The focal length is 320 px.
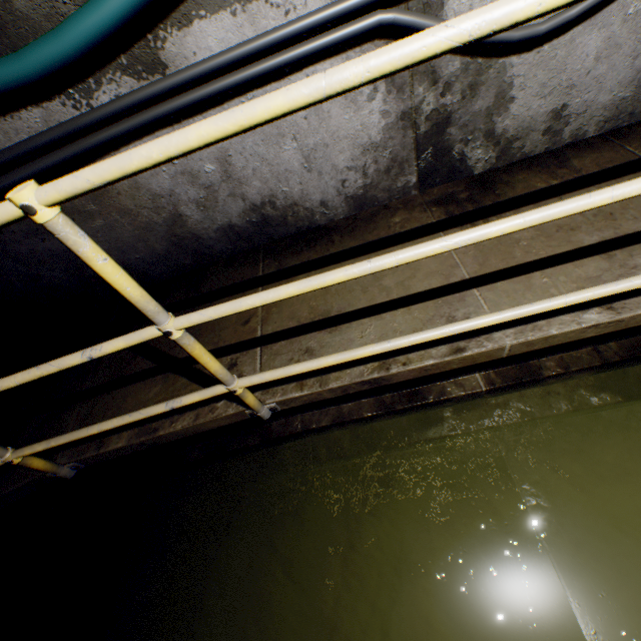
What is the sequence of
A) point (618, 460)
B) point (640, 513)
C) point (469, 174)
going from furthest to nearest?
point (469, 174), point (618, 460), point (640, 513)

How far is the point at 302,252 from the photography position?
2.35 meters

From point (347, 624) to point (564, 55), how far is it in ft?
11.3

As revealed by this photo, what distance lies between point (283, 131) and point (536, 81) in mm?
1530

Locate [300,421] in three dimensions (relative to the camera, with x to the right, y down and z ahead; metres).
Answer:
(-0.14, 0.73, 2.31)

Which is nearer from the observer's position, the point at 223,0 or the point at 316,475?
the point at 223,0

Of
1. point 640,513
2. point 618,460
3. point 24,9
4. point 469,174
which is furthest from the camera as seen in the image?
point 469,174

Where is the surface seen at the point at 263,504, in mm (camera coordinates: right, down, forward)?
(-410, 1331, 2320)

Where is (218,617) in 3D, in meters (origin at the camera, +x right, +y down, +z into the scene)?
(-0.63, 1.85, 1.99)

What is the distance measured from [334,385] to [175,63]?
6.07 ft

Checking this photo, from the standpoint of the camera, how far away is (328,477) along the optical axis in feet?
7.56

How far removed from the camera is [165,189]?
2135mm

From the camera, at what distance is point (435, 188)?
235 centimetres

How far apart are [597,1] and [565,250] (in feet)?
3.93

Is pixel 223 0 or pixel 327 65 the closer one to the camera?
pixel 223 0

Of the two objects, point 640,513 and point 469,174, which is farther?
point 469,174

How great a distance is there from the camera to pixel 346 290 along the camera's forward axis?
1987 mm

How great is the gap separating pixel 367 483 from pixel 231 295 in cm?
161

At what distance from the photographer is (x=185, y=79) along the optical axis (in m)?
1.63

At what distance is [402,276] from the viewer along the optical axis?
1.92 m

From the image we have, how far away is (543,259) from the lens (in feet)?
5.58

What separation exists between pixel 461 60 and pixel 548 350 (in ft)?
5.80

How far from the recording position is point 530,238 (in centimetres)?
181
